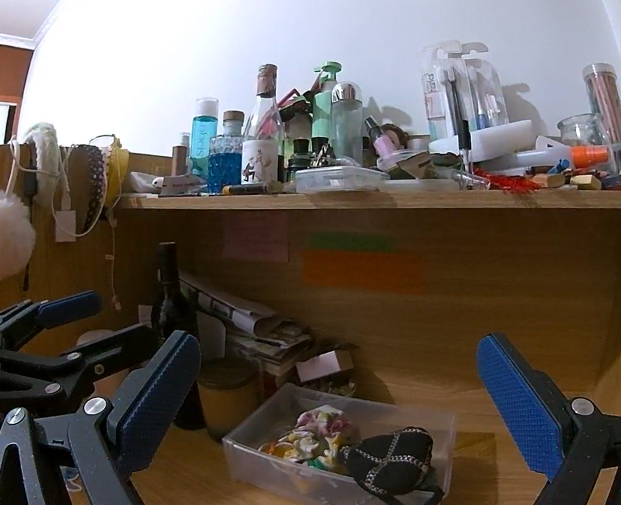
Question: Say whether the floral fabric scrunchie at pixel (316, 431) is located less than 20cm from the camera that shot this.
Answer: No.

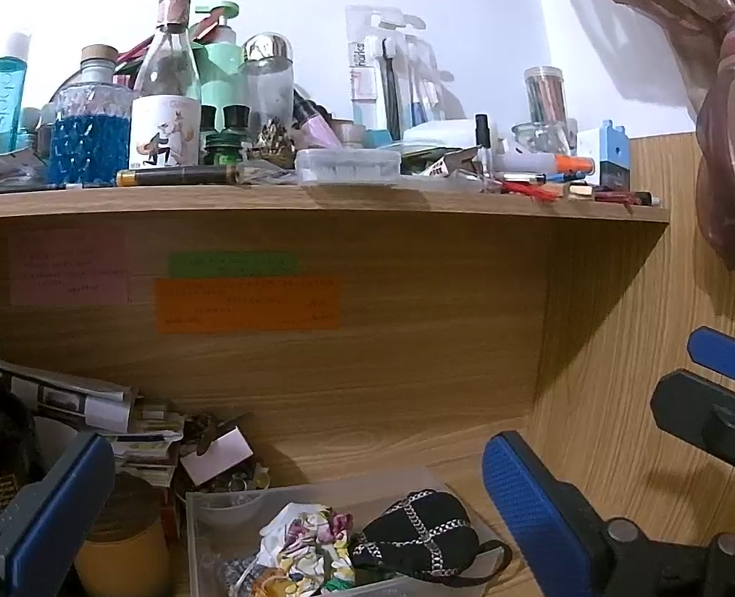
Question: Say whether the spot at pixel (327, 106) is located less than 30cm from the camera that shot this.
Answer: No.

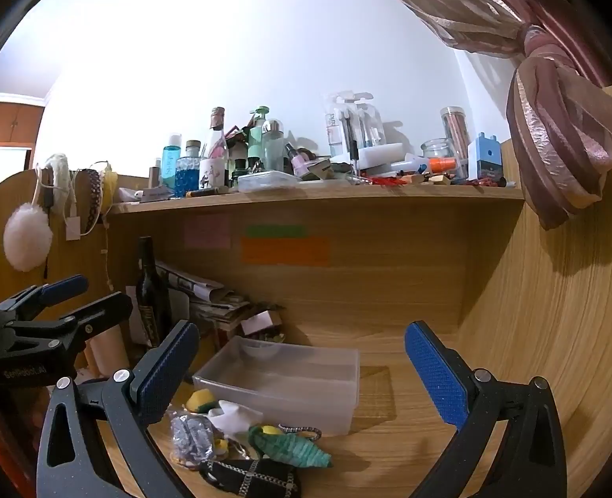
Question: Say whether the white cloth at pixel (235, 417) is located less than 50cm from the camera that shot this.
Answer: Yes.

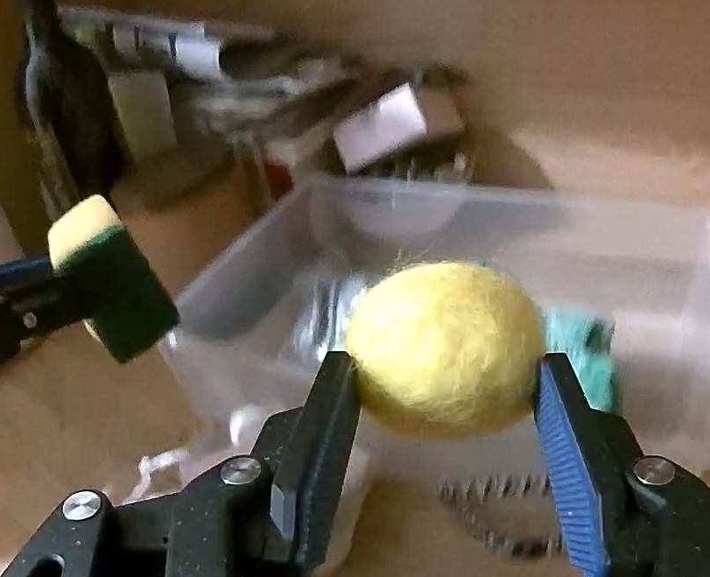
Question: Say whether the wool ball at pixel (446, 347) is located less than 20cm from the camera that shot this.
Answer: Yes.

